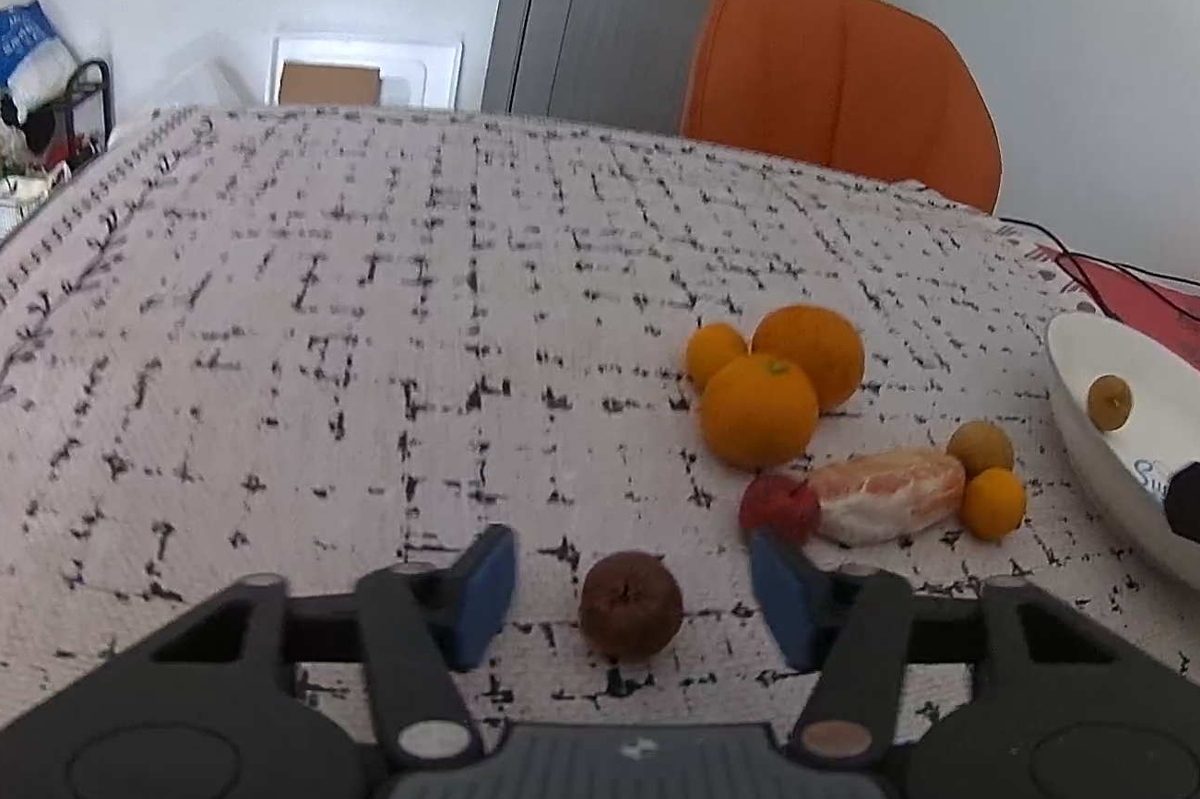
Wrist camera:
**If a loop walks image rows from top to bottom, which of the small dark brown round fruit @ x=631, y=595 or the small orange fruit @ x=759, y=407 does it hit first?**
the small orange fruit

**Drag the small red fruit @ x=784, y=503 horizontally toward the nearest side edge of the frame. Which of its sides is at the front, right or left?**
right

